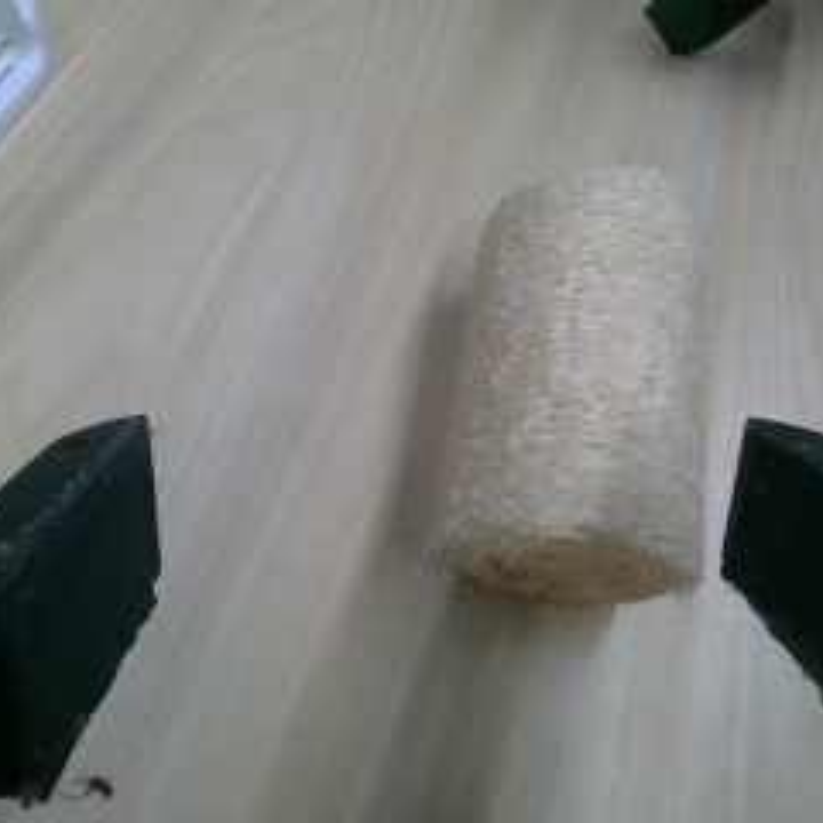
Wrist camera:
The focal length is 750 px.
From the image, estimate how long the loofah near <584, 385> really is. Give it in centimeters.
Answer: Roughly 8.3 cm at its longest.
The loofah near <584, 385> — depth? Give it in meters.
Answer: It's about 0.126 m away.
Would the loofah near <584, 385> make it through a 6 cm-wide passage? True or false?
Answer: true
